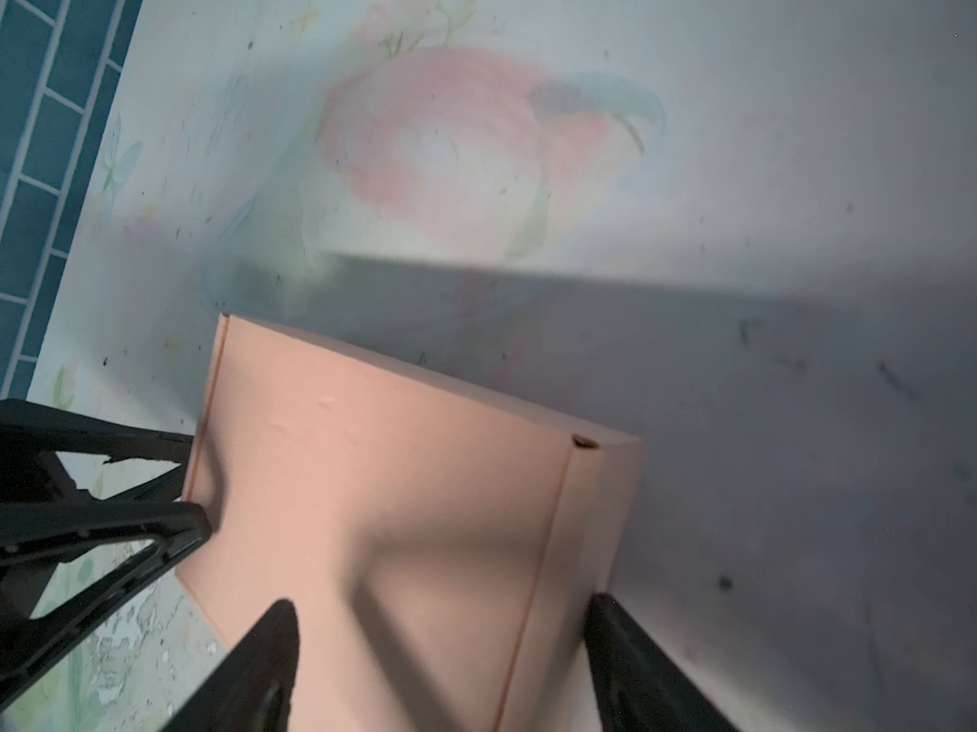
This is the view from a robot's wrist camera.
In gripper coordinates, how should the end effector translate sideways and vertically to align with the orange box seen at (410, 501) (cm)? Left 0.4 centimetres, up 2.1 centimetres.
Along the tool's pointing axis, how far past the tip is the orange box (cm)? ~1.3 centimetres.
